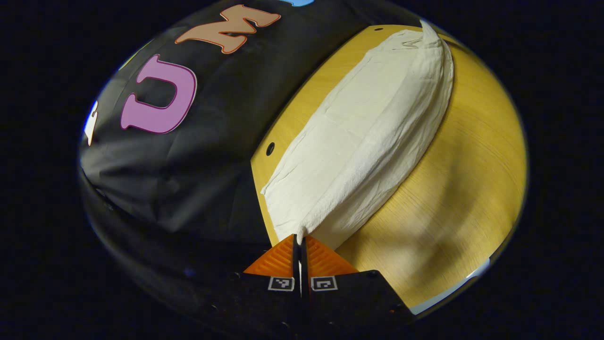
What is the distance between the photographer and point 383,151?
5.18 inches

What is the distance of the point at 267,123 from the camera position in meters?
0.57

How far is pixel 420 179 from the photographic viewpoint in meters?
0.15

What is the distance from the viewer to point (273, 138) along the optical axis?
1.781 ft

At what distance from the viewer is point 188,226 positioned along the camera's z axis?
1.674ft

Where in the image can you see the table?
[472,189]

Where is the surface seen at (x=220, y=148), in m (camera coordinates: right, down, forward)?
(-0.313, -0.110, 0.517)

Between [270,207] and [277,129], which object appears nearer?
[270,207]

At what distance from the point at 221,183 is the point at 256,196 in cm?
19.6

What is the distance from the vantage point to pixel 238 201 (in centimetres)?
66.7

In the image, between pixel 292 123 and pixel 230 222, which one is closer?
pixel 292 123

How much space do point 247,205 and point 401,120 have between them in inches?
28.87

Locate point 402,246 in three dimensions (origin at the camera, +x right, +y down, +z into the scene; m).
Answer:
(0.128, 0.105, 0.137)

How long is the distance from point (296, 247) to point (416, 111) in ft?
0.67

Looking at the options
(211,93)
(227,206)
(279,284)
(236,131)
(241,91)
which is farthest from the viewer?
(227,206)

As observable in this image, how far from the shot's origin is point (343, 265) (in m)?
0.09

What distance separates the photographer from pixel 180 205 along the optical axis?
1.553 ft

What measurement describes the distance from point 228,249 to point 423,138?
862mm

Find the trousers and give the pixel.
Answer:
[368,137]
